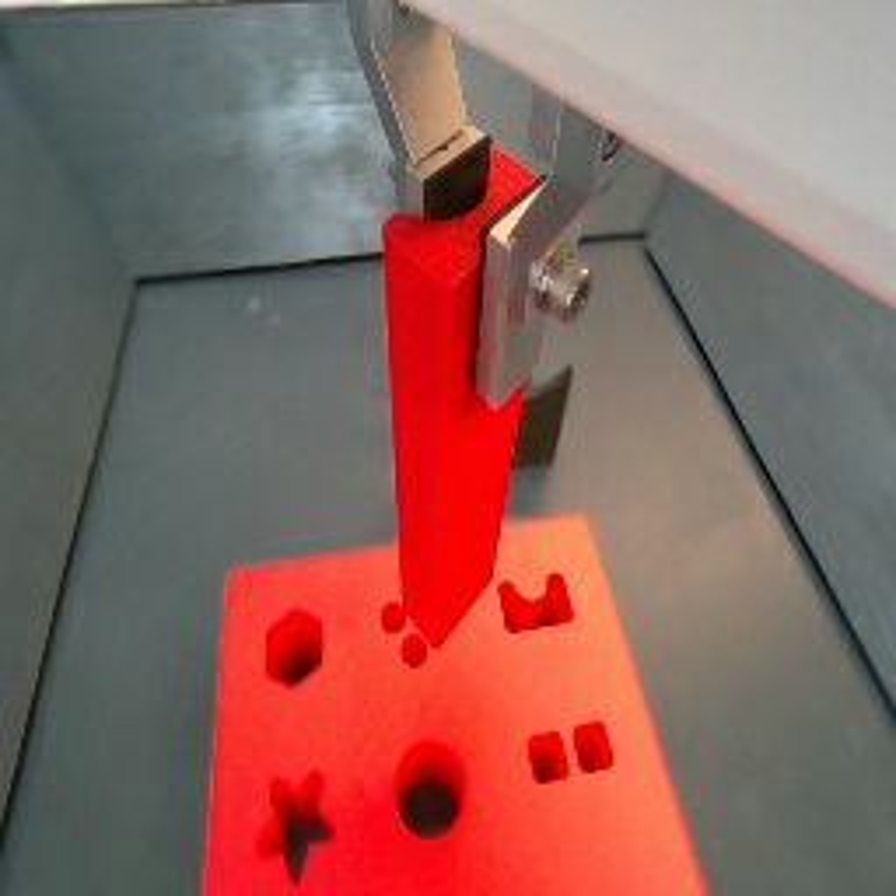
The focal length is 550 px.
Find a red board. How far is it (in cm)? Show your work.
Location: (533, 715)
Endpoints: (218, 707), (645, 707)
Apparent span = 645 − 218 = 427 px
True span ≈ 22.8 cm
Depth = focal length × true span ÷ apparent span = 550 × 22.8 ÷ 427 = 29.4 cm
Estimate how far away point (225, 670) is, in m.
0.297
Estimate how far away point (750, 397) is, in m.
0.468
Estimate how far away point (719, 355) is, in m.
0.501
